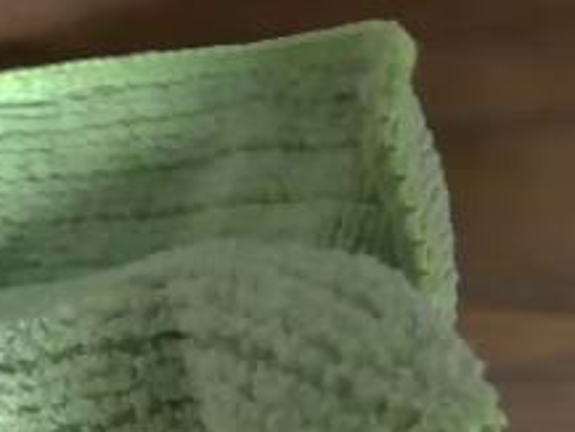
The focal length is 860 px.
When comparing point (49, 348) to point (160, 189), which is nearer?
point (49, 348)

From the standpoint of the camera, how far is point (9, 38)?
0.490 feet

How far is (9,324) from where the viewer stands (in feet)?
0.42

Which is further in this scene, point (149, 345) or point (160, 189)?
point (160, 189)

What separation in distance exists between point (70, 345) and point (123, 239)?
3.2cm

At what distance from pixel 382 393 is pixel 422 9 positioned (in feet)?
0.30

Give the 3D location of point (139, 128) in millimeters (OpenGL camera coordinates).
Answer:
(-26, 15, -151)

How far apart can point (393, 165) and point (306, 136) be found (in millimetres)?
16

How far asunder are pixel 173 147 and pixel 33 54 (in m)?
0.03

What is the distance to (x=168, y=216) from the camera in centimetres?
15.1

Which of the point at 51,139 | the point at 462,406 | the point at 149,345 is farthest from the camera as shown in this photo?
the point at 51,139

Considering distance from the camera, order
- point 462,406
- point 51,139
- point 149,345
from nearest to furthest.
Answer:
point 462,406
point 149,345
point 51,139

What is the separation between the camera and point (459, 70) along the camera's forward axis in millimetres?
158

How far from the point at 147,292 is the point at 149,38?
0.170 ft

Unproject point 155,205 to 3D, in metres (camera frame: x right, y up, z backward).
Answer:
(-0.023, 0.002, -0.152)

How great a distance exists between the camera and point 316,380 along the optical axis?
3.52 inches

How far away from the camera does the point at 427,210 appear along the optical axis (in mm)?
143

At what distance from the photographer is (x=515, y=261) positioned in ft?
0.54

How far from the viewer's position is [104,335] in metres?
0.12

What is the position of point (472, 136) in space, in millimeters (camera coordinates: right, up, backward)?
(34, 14, -160)

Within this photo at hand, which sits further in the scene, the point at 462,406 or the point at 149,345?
the point at 149,345

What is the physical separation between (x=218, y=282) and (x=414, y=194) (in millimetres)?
43

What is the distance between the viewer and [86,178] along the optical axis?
151mm
